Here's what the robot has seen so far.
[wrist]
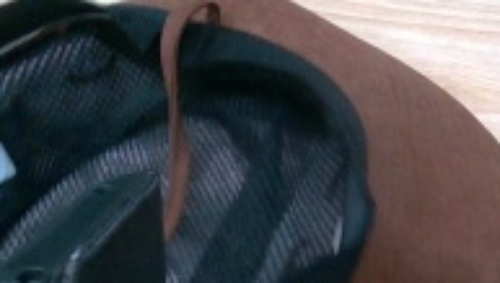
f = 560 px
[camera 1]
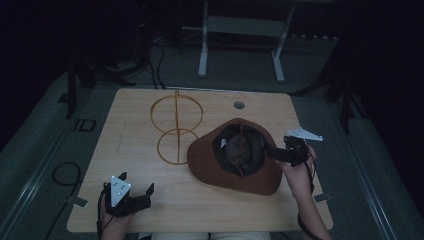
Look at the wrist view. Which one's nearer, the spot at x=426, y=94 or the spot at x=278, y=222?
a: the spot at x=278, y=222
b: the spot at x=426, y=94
a: the spot at x=278, y=222
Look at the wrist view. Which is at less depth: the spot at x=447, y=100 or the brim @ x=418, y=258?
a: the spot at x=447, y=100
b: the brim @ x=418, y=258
b: the brim @ x=418, y=258
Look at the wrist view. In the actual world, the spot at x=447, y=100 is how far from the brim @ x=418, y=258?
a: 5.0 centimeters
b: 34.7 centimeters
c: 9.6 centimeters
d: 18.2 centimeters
c: 9.6 centimeters
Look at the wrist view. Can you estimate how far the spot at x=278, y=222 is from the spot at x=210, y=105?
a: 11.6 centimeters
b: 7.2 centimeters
b: 7.2 centimeters
